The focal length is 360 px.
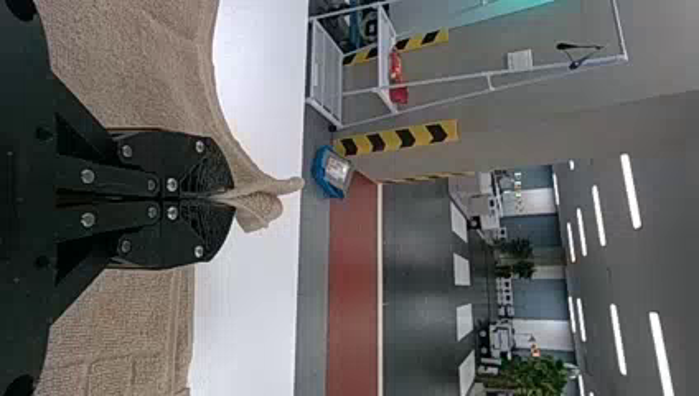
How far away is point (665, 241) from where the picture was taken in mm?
4274

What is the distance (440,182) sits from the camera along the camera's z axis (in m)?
5.900

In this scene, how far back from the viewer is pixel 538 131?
6.511 feet

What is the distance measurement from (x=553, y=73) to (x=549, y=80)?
52 millimetres

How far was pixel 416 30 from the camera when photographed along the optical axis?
228.6 centimetres

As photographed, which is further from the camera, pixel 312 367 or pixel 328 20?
pixel 328 20

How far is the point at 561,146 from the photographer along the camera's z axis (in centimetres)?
218.9

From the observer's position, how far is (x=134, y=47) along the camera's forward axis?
10.20 inches

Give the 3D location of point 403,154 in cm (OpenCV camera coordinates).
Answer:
(31.2, -27.3, 232.1)

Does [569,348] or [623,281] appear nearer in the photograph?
[623,281]

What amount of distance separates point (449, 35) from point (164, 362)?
2.328 m

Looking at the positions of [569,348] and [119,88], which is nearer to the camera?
[119,88]

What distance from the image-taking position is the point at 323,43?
218.2cm

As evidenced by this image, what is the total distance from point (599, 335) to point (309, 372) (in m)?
8.557

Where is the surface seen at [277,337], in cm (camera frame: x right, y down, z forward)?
(-8.7, 15.9, 40.2)

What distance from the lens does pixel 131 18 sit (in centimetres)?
25.9

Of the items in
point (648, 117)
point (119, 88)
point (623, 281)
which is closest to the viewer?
point (119, 88)

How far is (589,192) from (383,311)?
7.061 meters

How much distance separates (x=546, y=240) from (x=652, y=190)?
817.1 centimetres

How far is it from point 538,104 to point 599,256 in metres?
7.283

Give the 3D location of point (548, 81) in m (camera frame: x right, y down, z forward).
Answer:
(1.010, -0.600, 1.858)

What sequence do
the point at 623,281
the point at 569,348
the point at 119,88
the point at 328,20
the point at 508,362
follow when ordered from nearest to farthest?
the point at 119,88 < the point at 328,20 < the point at 623,281 < the point at 508,362 < the point at 569,348

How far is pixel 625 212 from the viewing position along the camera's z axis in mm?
5668
